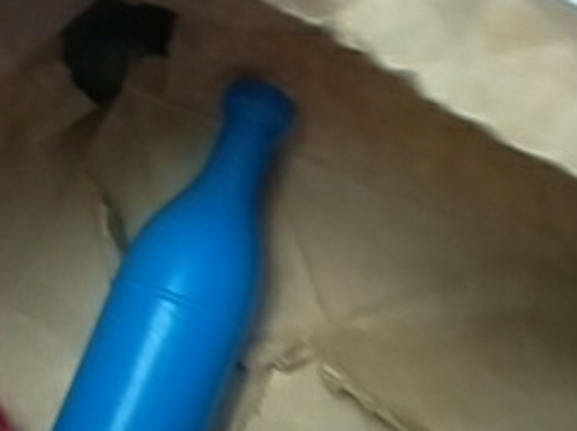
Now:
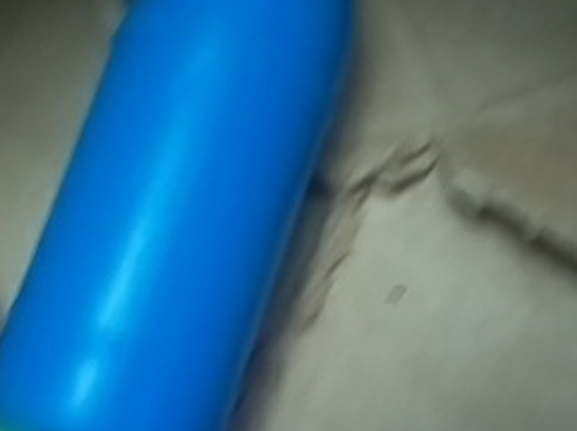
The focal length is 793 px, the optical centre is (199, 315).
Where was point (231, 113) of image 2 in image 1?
[182, 342]
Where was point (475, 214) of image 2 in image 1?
[337, 390]
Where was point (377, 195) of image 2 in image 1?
[275, 373]
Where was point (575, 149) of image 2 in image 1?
[403, 349]
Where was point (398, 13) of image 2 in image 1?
[297, 248]
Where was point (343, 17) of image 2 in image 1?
[254, 278]
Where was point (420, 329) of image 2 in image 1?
out of view
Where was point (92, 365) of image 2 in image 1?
out of view
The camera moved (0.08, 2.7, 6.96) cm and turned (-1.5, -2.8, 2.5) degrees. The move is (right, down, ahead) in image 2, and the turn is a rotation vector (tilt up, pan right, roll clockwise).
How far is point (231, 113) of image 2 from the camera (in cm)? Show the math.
Match in image 1: (182, 342)
Lens distortion: small
With the camera's turn undone = (182, 342) rotated by (1.5, 2.8, -2.5) degrees = (221, 321)
Disparity in y = 321 − 113 = 208 px
Pixels from centre = 321 − 315 = 6 px
Depth = (focal length × move down − pixels from centre × move ahead) ÷ disparity = (793 × 2.7 − 6 × 6.96) ÷ 208 = (2141.1 − 41.76) ÷ 208 = 2099.34 ÷ 208 = 10.1 cm
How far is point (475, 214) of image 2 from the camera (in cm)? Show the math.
Match in image 1: (337, 390)
Lens distortion: small
With the camera's turn undone = (337, 390) rotated by (1.5, 2.8, -2.5) degrees = (380, 363)
Disparity in y = 363 − 214 = 149 px
Pixels from centre = 363 − 315 = 48 px
Depth = (focal length × move down − pixels from centre × move ahead) ÷ disparity = (793 × 2.7 − 48 × 6.96) ÷ 149 = (2141.1 − 334.08) ÷ 149 = 1807.02 ÷ 149 = 12.1 cm
